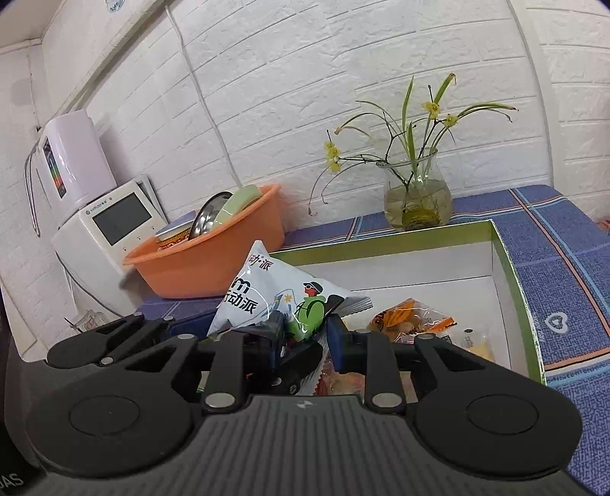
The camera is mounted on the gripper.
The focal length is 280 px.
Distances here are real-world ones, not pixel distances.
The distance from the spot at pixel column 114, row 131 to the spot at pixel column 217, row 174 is 43.1cm.
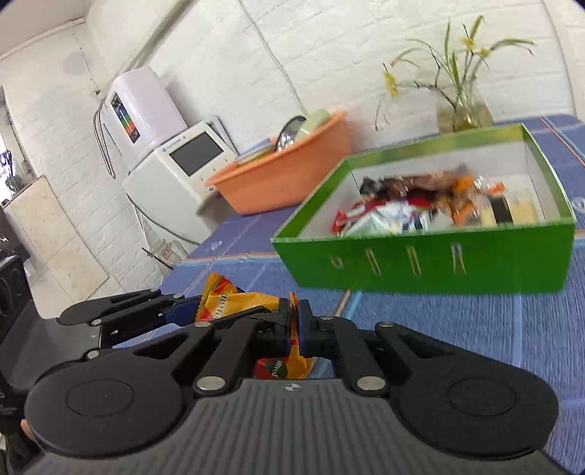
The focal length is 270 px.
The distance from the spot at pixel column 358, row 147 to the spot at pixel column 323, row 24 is 32.4cm.
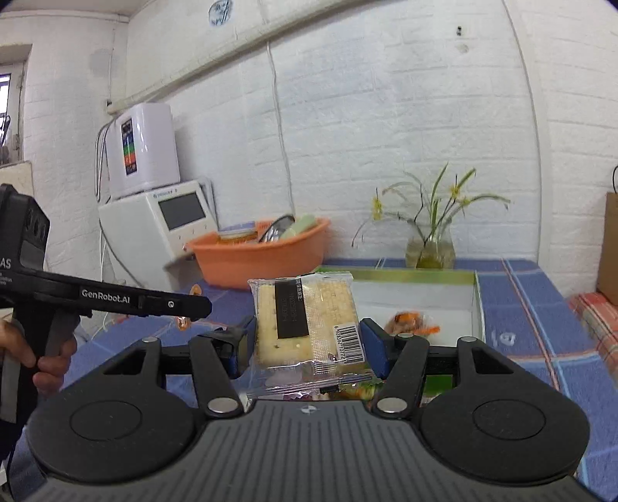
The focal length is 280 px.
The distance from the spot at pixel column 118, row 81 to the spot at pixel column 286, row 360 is 145.2cm.
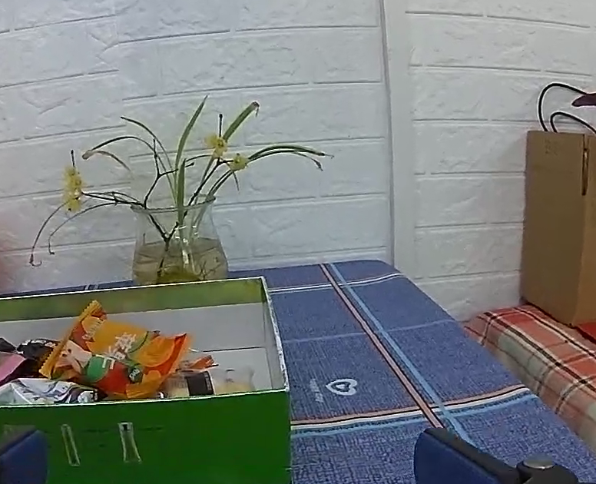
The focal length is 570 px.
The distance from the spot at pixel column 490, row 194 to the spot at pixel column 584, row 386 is 33.1cm.
